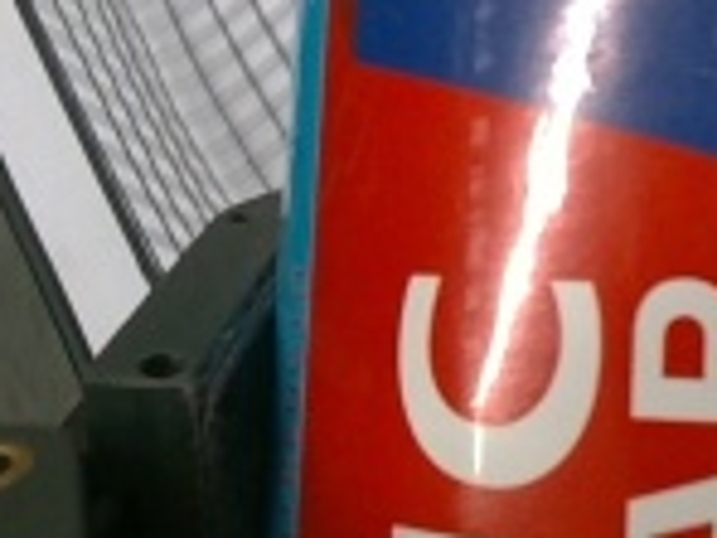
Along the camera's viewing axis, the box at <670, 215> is 2.3in out.
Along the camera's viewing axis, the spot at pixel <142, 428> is 2.9in out.
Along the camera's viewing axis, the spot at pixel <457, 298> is 2.5in out.
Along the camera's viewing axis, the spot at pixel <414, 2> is 2.6in out.
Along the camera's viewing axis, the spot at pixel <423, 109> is 2.6in out.
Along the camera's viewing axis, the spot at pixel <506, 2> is 2.5in out.
